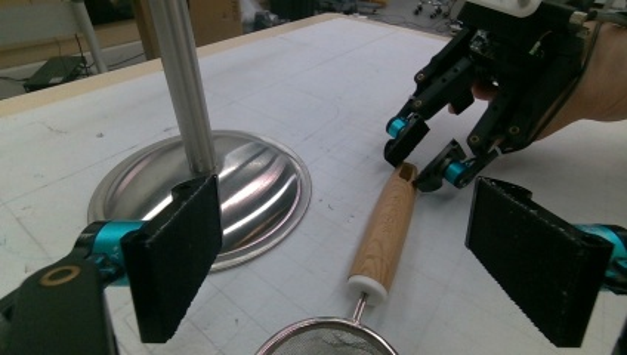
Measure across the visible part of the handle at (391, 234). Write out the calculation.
True span ~ 2.2 cm
Edges: (368, 227), (404, 239)
Span in pixels = sqrt((404 - 368)**2 + (239 - 227)**2) = 38 px
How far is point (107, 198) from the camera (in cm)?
21.3
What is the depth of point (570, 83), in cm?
18.9
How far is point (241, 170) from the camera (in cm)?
23.7
